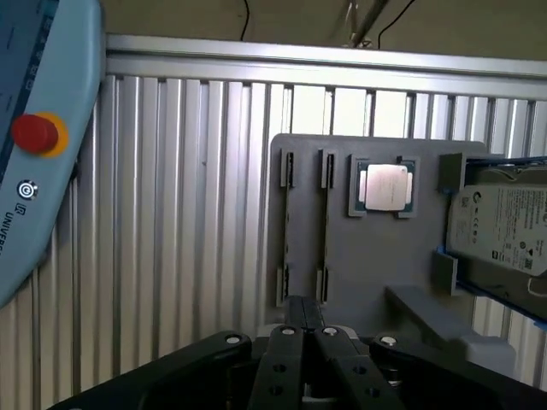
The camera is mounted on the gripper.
Distance of the red button seen at (x=36, y=134) from the lens? (Unit: centimeters) Tell me briefly.
=> Approximately 25.8 centimetres.
is pixel (x=473, y=343) closer than 10 centimetres to the camera
Return a boolean.
=> false
I'm wondering how far the grey holder seen at (x=376, y=256) is from the silver hard drive seen at (x=502, y=225). (Unit: centimeters) Tell me briefly.
=> Somewhere around 11.1 centimetres.
